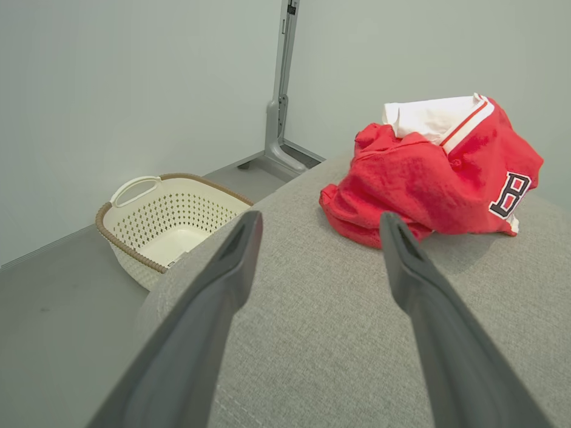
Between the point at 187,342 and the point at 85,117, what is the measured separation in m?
0.584

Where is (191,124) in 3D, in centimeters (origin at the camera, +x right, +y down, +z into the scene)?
(-21.7, -20.8, 70.0)

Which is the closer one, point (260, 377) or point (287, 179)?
point (260, 377)

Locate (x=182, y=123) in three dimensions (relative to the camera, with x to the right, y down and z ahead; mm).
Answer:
(-229, -205, 679)

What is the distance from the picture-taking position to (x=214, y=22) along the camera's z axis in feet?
2.012

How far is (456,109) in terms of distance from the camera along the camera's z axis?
29.2 cm

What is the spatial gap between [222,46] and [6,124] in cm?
42.0

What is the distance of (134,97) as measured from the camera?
1.852 ft

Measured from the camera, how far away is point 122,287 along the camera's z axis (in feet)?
2.028

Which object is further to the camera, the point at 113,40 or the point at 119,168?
the point at 119,168

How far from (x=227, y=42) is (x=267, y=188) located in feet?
1.381

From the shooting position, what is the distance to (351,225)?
28.7cm

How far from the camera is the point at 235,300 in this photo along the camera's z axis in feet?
0.272

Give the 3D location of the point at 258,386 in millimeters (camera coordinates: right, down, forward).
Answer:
(-18, 117, 205)

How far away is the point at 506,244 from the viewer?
304 mm

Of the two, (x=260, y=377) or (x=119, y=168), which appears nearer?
(x=260, y=377)

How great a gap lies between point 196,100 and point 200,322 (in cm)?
69.3

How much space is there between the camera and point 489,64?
0.609m

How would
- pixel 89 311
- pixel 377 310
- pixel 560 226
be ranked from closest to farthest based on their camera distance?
pixel 377 310 < pixel 560 226 < pixel 89 311

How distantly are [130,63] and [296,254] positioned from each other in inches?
19.03

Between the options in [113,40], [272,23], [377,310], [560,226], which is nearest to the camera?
[377,310]

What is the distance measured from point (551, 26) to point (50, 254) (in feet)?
3.724

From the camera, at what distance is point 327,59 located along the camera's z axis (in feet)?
2.769
